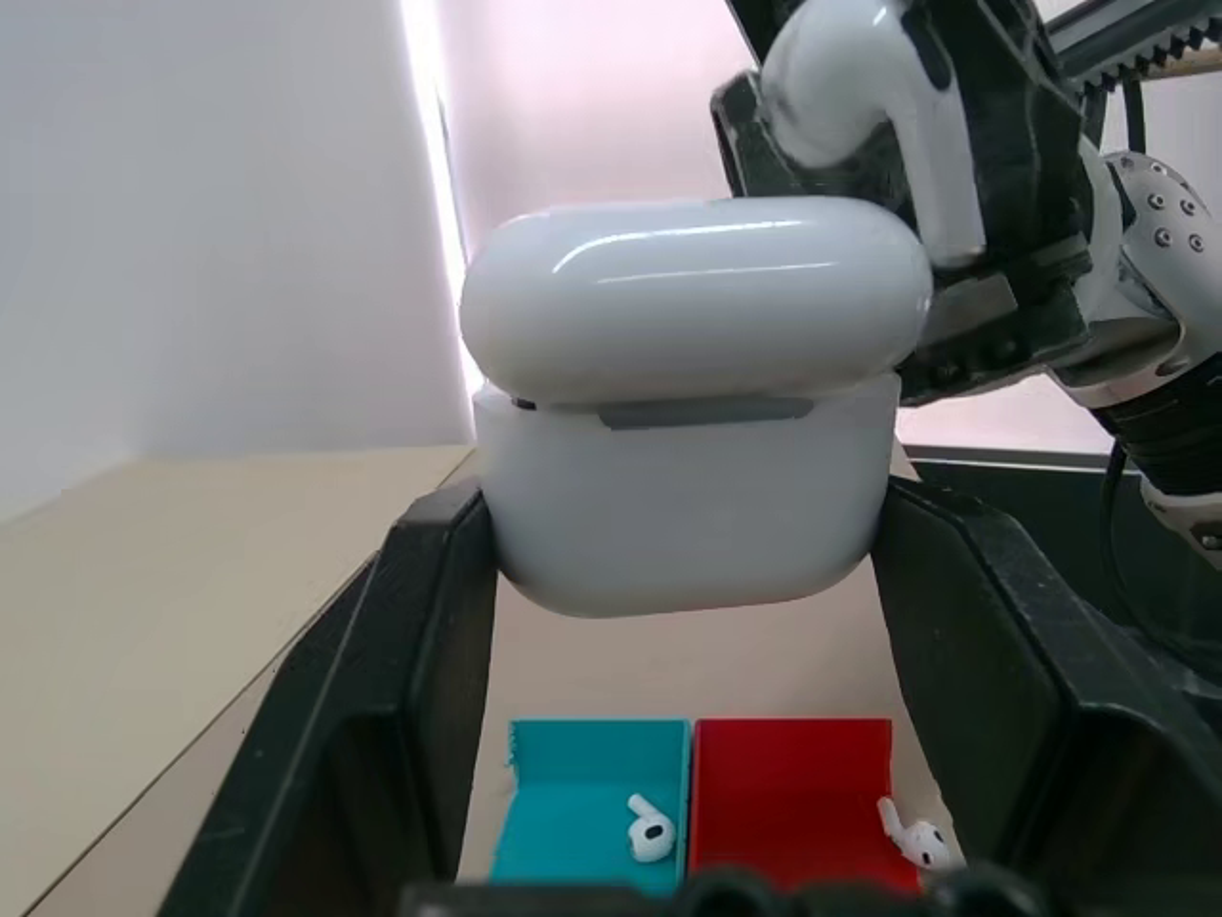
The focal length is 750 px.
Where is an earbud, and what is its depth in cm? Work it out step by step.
Location: (652, 835)
Edges: (652, 805), (652, 862)
Apparent span = 862 - 805 = 57 px
True span ≈ 2.0 cm
Depth = focal length · true span / apparent span = 750 · 2.0 / 57 = 26.3 cm
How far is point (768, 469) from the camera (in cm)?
8.7
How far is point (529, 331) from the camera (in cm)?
7.3
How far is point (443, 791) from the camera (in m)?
0.067
